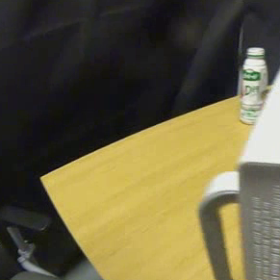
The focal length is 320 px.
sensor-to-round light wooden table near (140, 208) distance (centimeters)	53.7
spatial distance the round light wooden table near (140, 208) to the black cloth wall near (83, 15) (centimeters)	71.4
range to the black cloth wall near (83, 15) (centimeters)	91.6
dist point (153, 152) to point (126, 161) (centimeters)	6.5
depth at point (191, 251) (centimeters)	40.9
